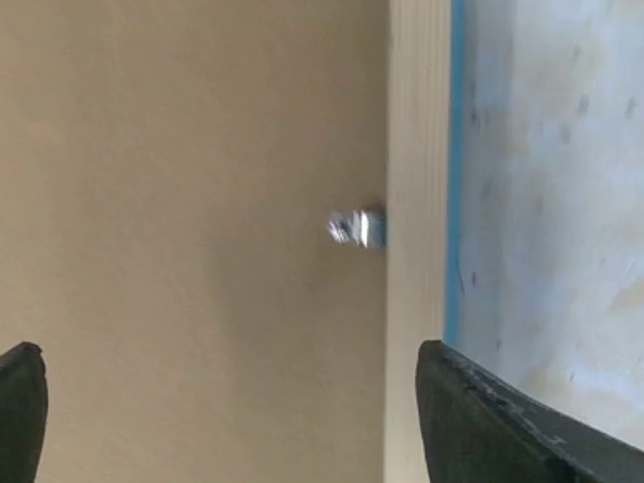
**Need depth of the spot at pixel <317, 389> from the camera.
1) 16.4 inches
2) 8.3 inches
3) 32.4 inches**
2) 8.3 inches

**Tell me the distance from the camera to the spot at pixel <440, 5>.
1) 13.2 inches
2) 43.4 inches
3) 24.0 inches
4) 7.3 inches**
4) 7.3 inches

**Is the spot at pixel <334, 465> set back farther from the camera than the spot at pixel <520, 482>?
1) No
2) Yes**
2) Yes

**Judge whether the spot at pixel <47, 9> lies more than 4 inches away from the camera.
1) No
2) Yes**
2) Yes

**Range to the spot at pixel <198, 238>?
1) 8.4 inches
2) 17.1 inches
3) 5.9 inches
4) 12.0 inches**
1) 8.4 inches

